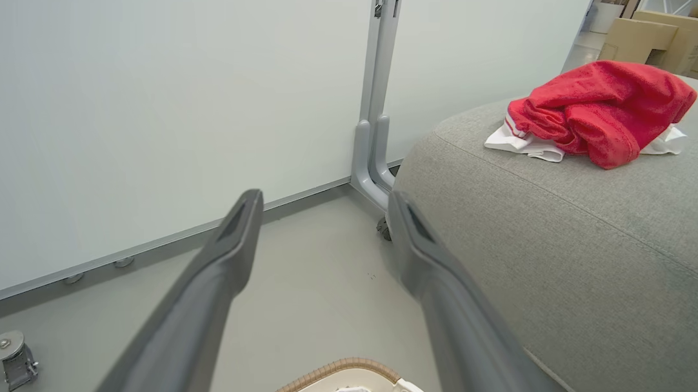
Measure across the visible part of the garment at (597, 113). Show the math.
Physical size ≈ 12.5 cm
Edge pixels: (583, 154), (616, 62)
Size in the image = √((616 - 583)² + (154 - 62)²) = 98 px
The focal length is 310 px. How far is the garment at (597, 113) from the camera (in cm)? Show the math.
Distance = focal length × physical size / size in the image = 310 × 12.5 / 98 = 39.5 cm
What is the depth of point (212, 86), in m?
0.583
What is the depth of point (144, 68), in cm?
51.2
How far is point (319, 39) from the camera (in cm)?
63.8
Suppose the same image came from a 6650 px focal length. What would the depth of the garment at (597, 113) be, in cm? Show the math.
Distance = focal length × physical size / size in the image = 6650 × 12.5 / 98 = 848.2 cm
